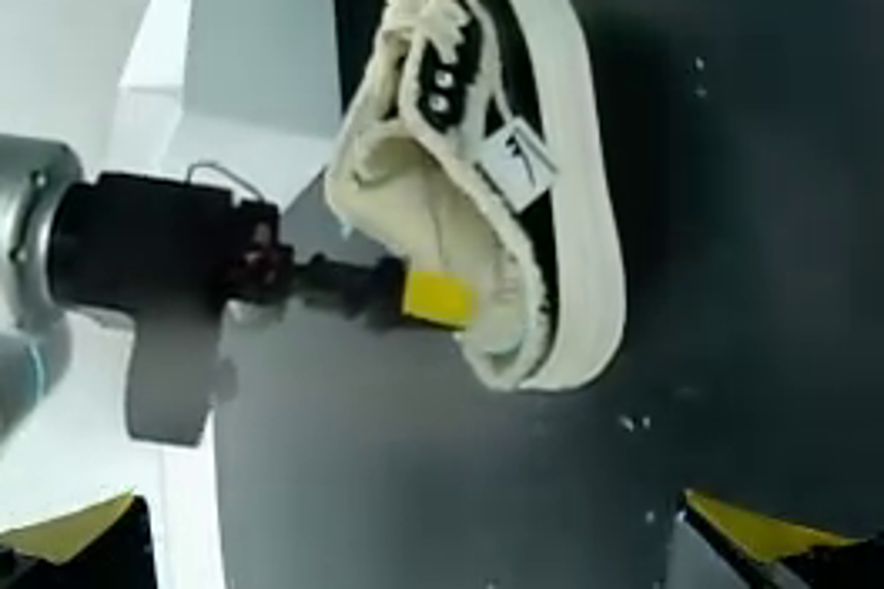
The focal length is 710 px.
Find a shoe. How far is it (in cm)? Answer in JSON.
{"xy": [467, 162], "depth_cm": 29.8}
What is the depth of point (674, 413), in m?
0.280
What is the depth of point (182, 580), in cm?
138.3
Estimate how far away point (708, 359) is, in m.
0.270
